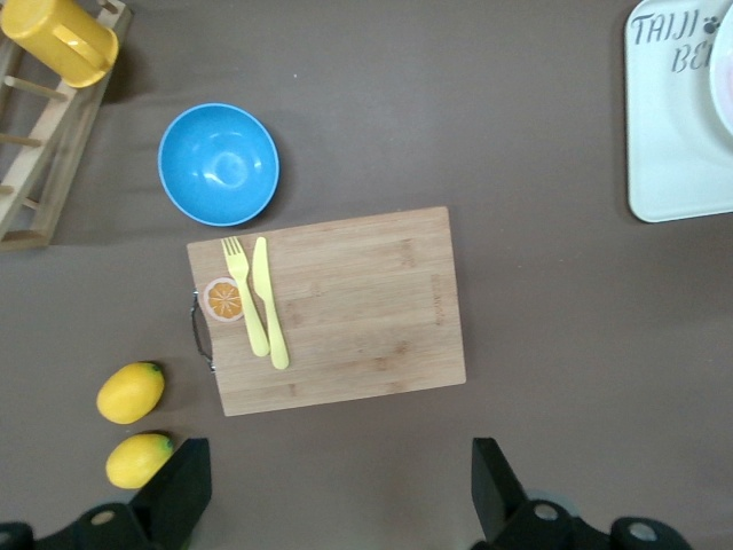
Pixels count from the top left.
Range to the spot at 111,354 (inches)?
Approximately 23.1 inches

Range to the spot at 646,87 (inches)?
Approximately 21.3 inches

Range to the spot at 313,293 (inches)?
Approximately 22.4 inches

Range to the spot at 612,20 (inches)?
Approximately 20.8 inches

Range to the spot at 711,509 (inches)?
Approximately 25.7 inches

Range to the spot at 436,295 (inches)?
Approximately 22.5 inches

